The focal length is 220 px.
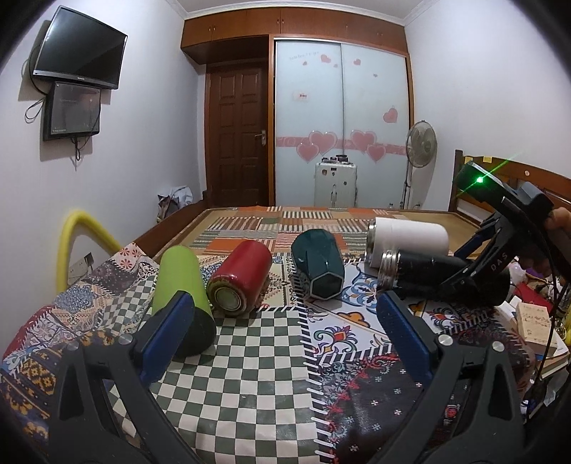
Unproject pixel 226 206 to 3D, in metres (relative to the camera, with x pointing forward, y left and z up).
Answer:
(2.901, 0.811, 0.322)

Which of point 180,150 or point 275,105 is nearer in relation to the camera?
point 275,105

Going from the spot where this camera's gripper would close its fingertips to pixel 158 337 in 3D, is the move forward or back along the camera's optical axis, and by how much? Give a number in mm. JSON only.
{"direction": "back", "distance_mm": 61}

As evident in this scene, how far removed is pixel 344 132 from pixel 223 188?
169.0 cm

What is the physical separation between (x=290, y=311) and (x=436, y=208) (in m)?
2.023

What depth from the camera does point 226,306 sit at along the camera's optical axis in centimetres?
23.3

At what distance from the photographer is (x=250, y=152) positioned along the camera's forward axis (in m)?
2.648

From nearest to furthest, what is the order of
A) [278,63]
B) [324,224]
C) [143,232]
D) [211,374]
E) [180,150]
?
[211,374] < [324,224] < [143,232] < [278,63] < [180,150]

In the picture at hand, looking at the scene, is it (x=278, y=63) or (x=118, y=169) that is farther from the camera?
(x=278, y=63)

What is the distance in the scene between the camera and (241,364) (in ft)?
0.573

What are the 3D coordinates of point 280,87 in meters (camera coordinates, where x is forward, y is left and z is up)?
(1.865, 0.051, 1.421)

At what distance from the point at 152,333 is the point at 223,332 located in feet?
0.534

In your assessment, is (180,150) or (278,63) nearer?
(278,63)

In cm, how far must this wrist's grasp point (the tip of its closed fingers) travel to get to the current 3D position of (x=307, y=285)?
14.4

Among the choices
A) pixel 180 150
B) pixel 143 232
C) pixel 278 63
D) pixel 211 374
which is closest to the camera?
pixel 211 374

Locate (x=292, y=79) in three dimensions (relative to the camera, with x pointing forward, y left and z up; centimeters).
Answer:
(183.1, -6.7, 151.0)

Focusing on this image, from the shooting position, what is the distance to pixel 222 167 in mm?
2729

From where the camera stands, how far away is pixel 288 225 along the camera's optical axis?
1.118 meters

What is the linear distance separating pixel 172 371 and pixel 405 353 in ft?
0.646

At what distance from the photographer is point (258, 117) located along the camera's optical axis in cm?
248.6

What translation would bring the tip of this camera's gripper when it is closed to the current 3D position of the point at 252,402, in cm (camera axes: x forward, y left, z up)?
(0.5, 2.7, -10.4)

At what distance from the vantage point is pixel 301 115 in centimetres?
196.5

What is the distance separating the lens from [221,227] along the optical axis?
1083 mm

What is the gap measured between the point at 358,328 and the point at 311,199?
208.8 cm

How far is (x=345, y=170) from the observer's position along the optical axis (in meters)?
1.764

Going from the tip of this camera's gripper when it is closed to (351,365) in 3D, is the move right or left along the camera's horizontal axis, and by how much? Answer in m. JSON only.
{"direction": "right", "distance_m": 0.061}

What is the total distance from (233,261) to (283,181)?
2.017 meters
